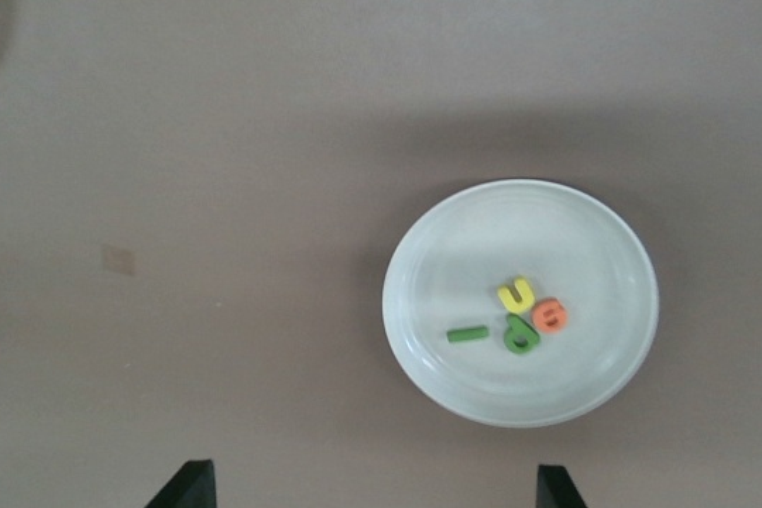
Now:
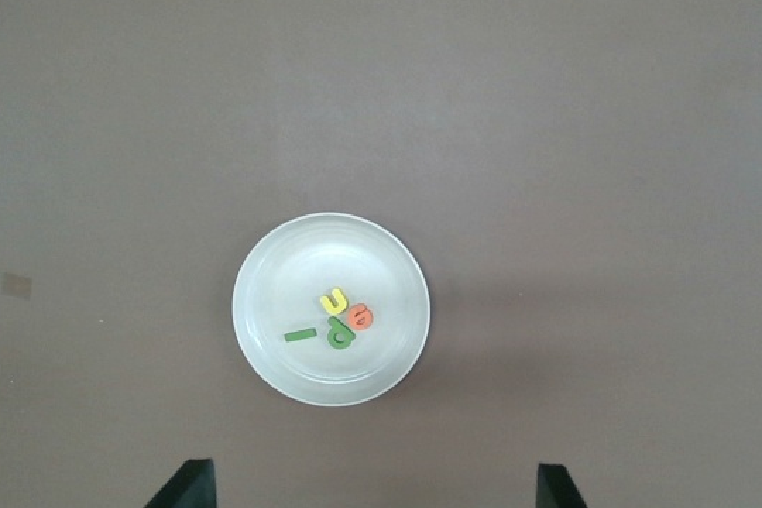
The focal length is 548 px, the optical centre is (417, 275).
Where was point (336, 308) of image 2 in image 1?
[519, 304]
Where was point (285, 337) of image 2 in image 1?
[448, 336]
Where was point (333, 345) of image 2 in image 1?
[511, 348]
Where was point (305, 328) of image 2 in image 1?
[474, 325]
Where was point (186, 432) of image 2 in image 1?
[324, 433]
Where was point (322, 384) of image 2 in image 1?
[494, 396]
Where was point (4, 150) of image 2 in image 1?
[82, 87]
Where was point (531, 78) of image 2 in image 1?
out of view
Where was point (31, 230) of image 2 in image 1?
[126, 192]
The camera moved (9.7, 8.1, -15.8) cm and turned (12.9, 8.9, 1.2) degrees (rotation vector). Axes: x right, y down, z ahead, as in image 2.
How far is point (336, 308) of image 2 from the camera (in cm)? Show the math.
Same point in image 1: (519, 304)
Lens distortion: small
Without the rotation = (519, 304) rotated by (-12.9, -8.9, -1.2) degrees = (436, 429)
Disparity in y = 429 - 308 = 121 px
Pixels from centre = 429 - 275 = 154 px
Depth = (focal length · move down - pixels from centre · move ahead) / disparity = (548 · 8.1 - 154 · (-15.8)) / 121 = (4438.8 - (-2433.2)) / 121 = 6872 / 121 = 56.8 cm
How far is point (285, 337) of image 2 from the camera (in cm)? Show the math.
Same point in image 1: (448, 336)
Lens distortion: small
Without the rotation = (448, 336) rotated by (-12.9, -8.9, -1.2) degrees = (364, 467)
Disparity in y = 467 - 337 = 130 px
Pixels from centre = 467 - 275 = 192 px
Depth = (focal length · move down - pixels from centre · move ahead) / disparity = (548 · 8.1 - 192 · (-15.8)) / 130 = (4438.8 - (-3033.6)) / 130 = 7472.4 / 130 = 57.5 cm
